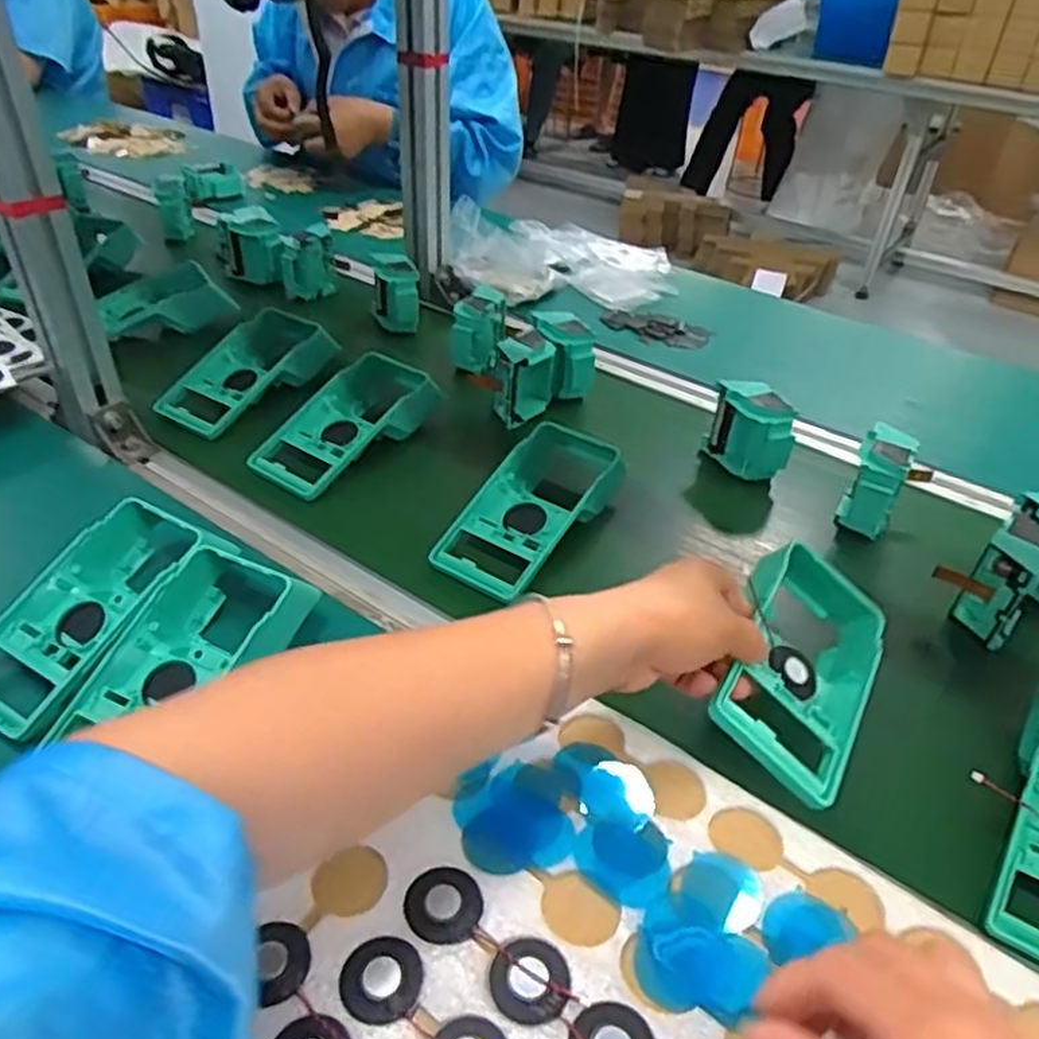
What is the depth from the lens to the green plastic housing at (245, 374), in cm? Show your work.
Opposite edges: (166, 420), (318, 324)
Physical size across the view: about 18.3 cm
Size in pixels = sqrt((318 - 166)^2 + (420 - 324)^2) = 180 px
Focal length: about 810 px
Distance from the camera = focal length * physical size / size in pixels = 810 * 18.3 / 180 = 82.3 cm
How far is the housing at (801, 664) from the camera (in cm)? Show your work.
Opposite edges: (833, 565), (768, 773)
Physical size across the view: about 13.3 cm
Size in pixels = sqrt((833 - 768)^2 + (773 - 565)^2) = 218 px
Distance from the camera = focal length * physical size / size in pixels = 810 * 13.3 / 218 = 49.4 cm
